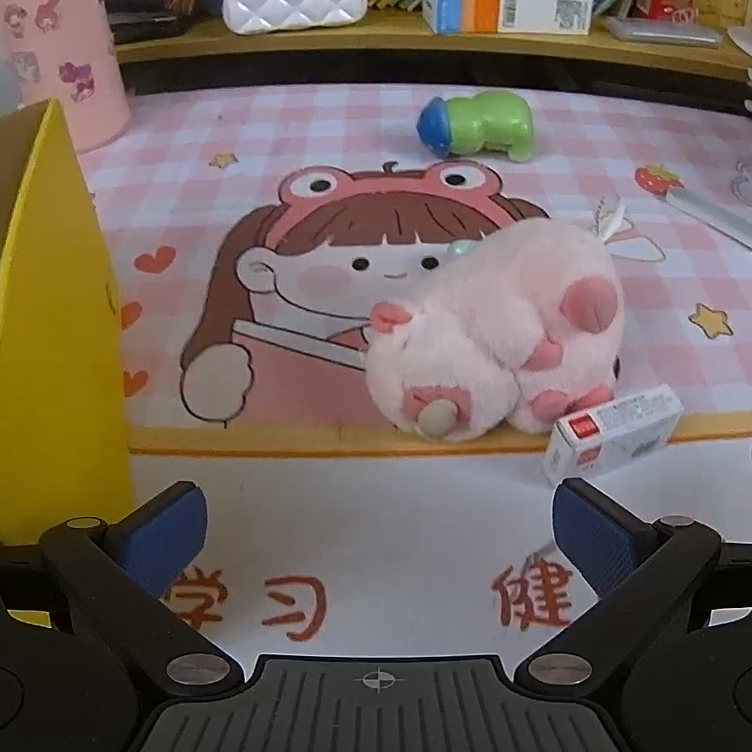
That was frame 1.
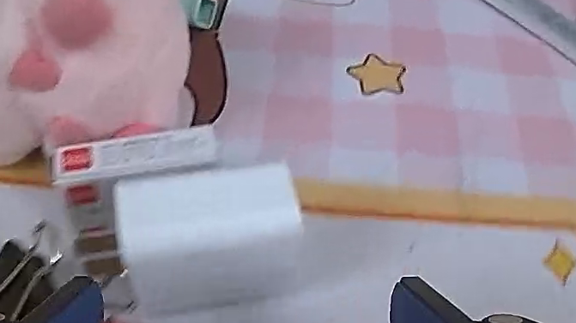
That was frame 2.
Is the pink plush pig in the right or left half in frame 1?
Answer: right
